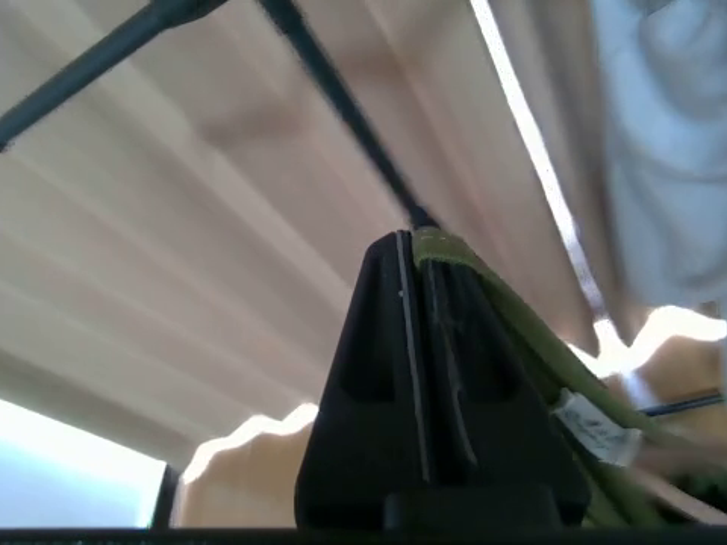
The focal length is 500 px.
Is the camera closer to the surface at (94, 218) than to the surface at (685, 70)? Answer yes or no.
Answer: no
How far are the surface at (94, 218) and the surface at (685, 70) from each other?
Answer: Somewhere around 732 mm.
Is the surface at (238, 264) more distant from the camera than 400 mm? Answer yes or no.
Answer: yes
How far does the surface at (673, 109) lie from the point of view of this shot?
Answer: Approximately 472 mm.
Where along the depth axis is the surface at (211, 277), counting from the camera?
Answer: It's roughly 819 mm from the lens.
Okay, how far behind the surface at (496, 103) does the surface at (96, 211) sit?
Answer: About 117 mm.
